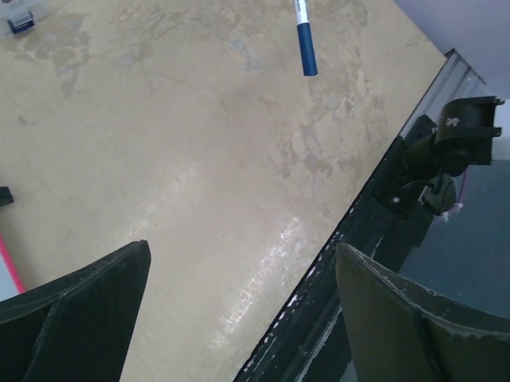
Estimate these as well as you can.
**Question:** Advance the TCP 3.7 in along its approach direction: would it remain short of the marker?
**Answer:** yes

**Question:** Could you tell me how far to the left or right the marker is from the fingers? In inches, please. Digits only. Count right as positive.
**Answer:** 2.0

